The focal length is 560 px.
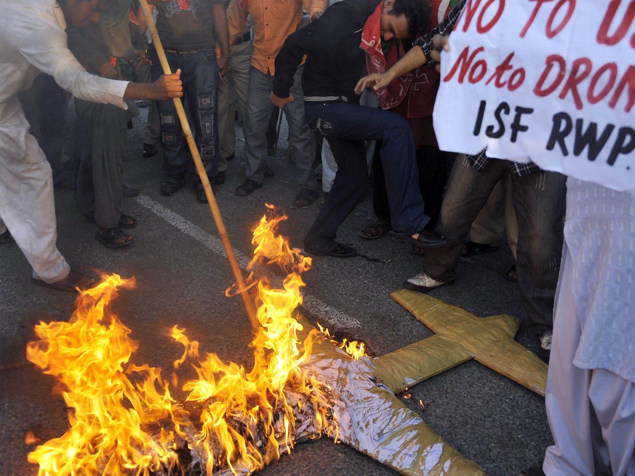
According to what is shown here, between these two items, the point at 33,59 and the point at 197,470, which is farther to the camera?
the point at 33,59

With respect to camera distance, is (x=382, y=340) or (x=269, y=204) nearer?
(x=382, y=340)

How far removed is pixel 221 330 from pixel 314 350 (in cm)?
74

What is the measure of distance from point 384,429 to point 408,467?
0.22 metres

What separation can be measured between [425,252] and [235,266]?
1.58m

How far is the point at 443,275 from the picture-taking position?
4184 millimetres

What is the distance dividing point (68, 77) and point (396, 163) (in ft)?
6.99

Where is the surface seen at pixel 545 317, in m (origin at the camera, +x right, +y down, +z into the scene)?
(1.45, 0.51, 3.49)

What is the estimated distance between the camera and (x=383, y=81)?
380cm

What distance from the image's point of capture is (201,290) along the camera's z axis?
13.6 feet

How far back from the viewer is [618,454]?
217cm

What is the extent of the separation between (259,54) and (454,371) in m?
3.76

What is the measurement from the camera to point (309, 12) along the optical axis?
5371 mm

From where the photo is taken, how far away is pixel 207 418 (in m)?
2.57

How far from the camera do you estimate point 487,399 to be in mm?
3086

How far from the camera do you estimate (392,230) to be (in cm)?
515

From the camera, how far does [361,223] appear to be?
534cm

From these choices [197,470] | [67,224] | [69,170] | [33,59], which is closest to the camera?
[197,470]

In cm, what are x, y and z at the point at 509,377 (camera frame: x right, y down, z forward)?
(112, 82, 322)

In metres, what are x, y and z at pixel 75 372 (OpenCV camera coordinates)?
(-1.16, 0.65, 2.81)

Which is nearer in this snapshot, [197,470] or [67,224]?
[197,470]

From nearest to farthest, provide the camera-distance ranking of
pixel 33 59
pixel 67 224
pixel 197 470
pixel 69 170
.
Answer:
1. pixel 197 470
2. pixel 33 59
3. pixel 67 224
4. pixel 69 170

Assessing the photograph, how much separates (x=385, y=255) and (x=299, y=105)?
1.93 m
